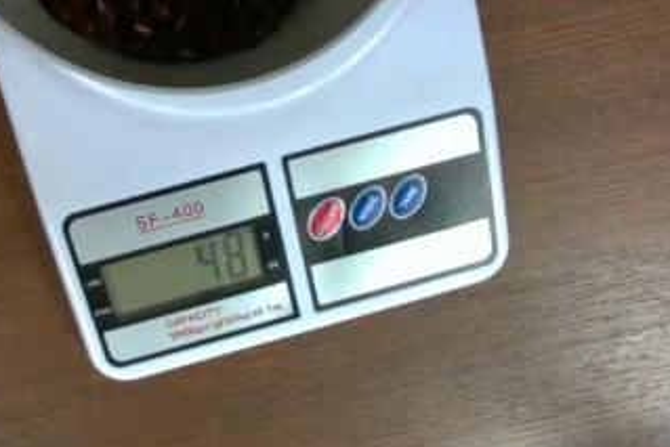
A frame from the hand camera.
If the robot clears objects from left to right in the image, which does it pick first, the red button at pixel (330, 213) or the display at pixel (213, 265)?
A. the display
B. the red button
A
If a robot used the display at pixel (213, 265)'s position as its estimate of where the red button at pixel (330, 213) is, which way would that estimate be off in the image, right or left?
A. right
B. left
B
